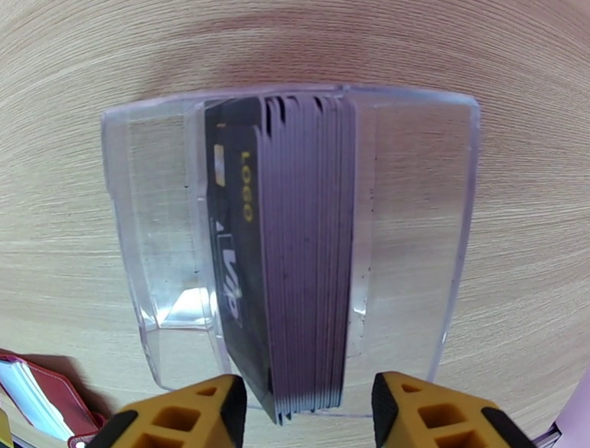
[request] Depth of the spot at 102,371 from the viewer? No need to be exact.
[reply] 6 inches.
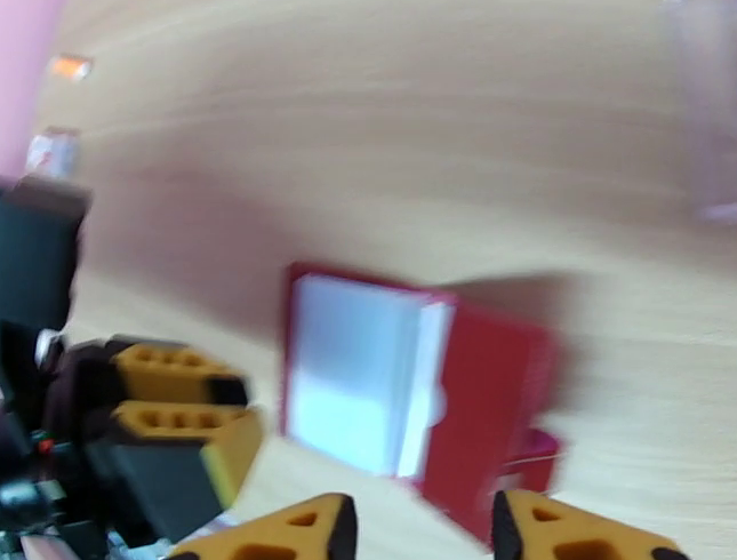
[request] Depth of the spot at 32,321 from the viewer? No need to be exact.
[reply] 5 inches.
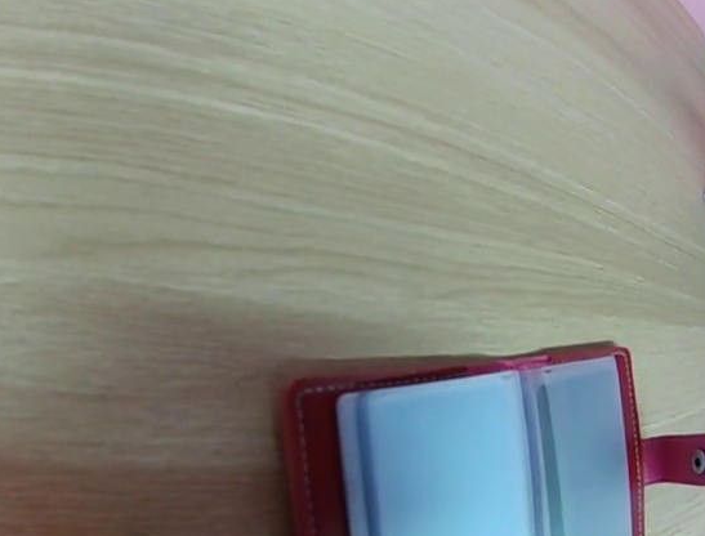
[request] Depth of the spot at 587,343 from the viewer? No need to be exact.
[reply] 8 inches.
